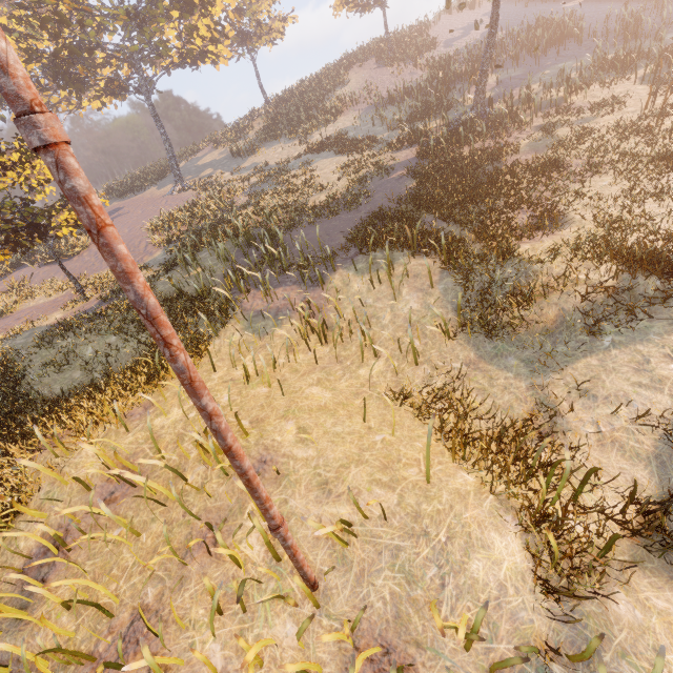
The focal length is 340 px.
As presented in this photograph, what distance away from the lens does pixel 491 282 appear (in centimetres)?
895

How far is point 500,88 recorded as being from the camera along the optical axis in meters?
21.0

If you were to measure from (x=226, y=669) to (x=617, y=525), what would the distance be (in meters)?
5.50

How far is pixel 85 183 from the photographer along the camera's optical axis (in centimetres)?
198

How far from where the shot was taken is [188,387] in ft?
8.89

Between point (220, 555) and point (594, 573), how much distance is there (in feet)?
16.4

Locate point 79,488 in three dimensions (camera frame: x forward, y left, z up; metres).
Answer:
(6.75, 5.15, -3.05)

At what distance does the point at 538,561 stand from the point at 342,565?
8.23ft

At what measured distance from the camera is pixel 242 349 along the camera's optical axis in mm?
10148

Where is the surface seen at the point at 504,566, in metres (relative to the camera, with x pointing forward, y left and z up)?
(4.21, -2.10, -2.88)

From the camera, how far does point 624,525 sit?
477 centimetres

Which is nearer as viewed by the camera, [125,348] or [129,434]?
[129,434]

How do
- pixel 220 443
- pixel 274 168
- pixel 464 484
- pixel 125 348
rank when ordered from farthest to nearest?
pixel 274 168, pixel 125 348, pixel 464 484, pixel 220 443

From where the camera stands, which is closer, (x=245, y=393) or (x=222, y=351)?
(x=245, y=393)

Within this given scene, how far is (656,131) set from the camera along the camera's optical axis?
11.6m

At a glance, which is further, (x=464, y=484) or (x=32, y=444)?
(x=32, y=444)

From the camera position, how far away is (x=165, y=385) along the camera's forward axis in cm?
885

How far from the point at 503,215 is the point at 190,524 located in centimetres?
1214

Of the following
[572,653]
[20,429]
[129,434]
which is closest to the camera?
[572,653]

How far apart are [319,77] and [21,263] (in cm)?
3560

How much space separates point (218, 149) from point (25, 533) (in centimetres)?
4048

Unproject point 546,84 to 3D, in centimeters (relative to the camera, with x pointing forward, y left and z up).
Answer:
(1900, -1185, 1422)

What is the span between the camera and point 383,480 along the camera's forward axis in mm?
5531
